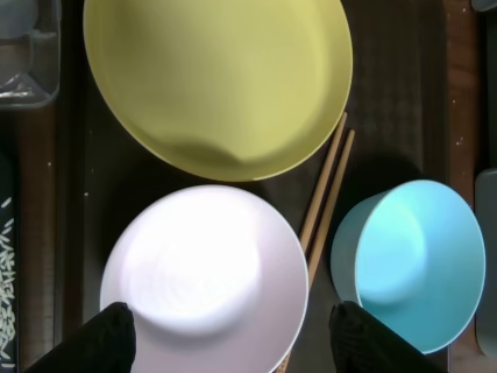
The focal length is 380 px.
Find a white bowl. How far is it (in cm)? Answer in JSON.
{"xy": [205, 274], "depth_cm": 25.1}
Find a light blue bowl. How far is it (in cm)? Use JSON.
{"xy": [409, 251], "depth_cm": 31.1}
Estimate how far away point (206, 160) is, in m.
0.253
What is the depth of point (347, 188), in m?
0.296
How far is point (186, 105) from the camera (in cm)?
25.3
